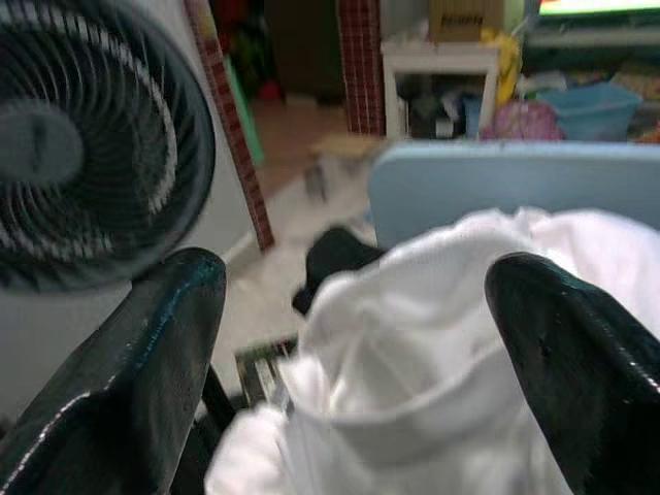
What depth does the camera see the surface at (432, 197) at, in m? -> ~0.404 m.
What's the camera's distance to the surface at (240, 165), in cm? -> ~121.9 cm.
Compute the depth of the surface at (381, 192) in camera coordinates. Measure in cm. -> ~42.4 cm.
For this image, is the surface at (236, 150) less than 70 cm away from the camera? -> No.
